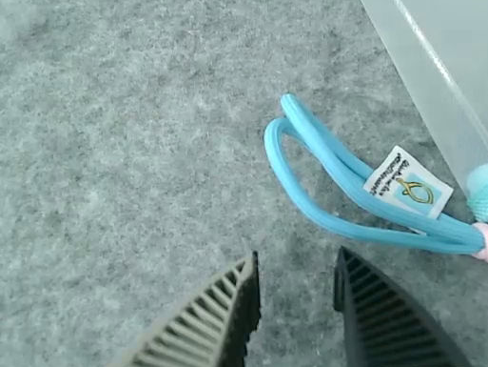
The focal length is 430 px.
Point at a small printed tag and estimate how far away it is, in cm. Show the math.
Position in the image: (402, 183)
Edge pixels: (380, 166), (440, 213)
Apparent size = sqrt((440 - 380)^2 + (213 - 166)^2) = 76 px
Actual size: about 2.9 cm
Depth = focal length * actual size / apparent size = 430 * 2.9 / 76 = 16.4 cm
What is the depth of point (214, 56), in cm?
20.5
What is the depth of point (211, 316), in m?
0.099
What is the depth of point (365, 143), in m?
0.180
